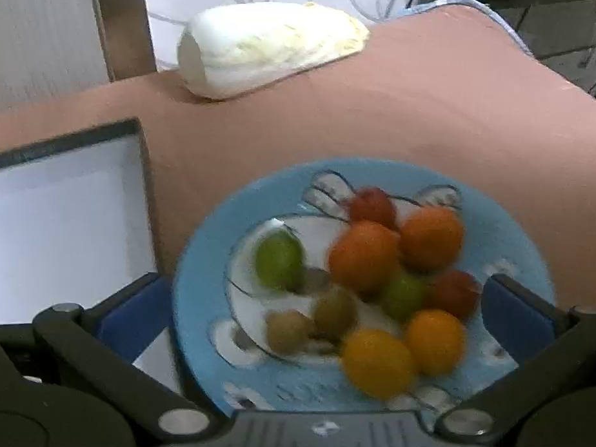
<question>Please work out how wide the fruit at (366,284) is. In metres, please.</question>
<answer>0.037 metres wide.</answer>
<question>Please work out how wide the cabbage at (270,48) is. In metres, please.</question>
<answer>0.077 metres wide.</answer>
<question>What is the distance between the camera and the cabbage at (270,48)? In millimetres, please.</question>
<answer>I'd say 426 millimetres.</answer>
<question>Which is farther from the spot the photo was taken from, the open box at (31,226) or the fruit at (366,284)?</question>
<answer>The open box lies farther out.</answer>
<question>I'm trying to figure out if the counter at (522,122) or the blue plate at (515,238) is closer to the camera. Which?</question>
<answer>The blue plate sits closer.</answer>
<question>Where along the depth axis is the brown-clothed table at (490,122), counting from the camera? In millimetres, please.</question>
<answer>422 millimetres.</answer>
